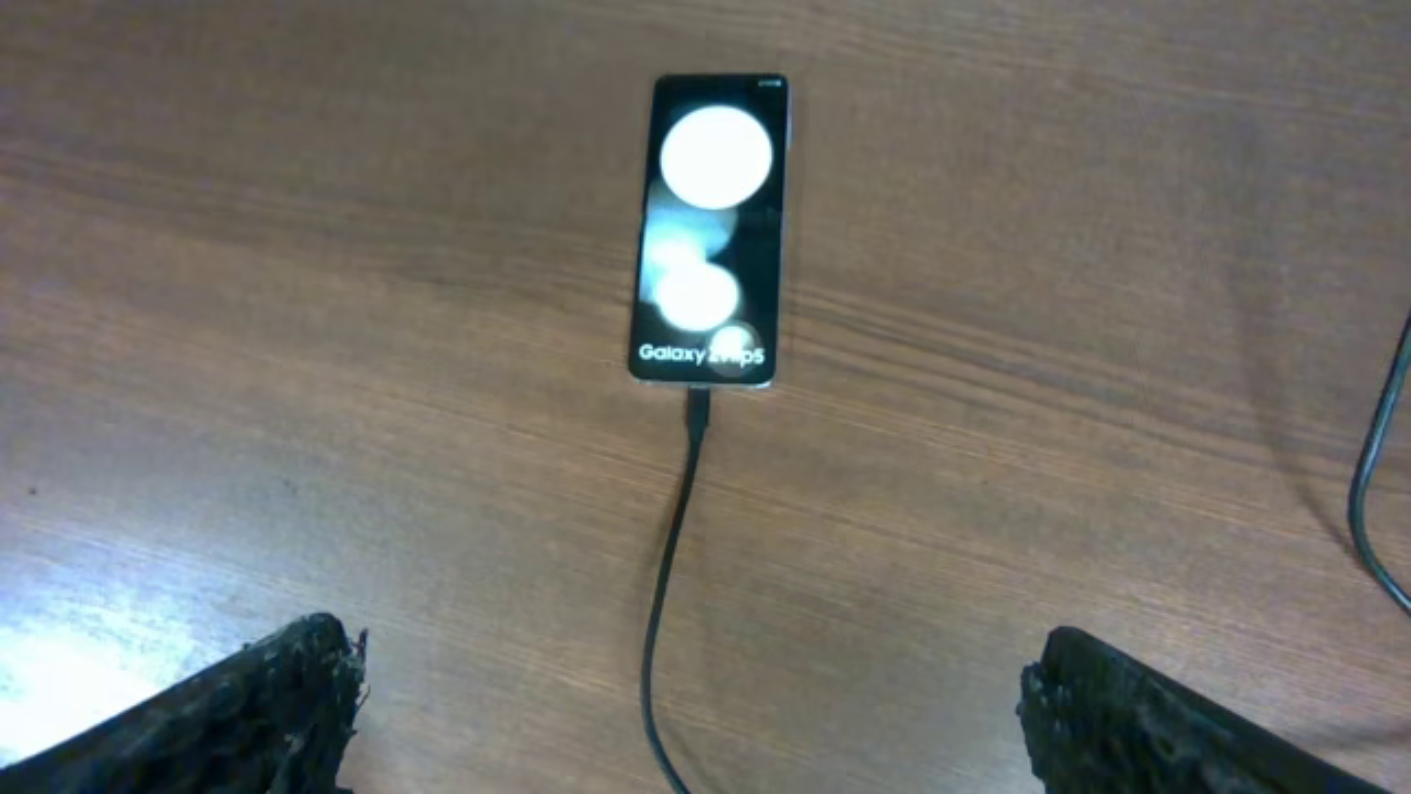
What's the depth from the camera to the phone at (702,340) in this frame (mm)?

343 millimeters

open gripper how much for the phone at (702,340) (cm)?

6.9 centimeters

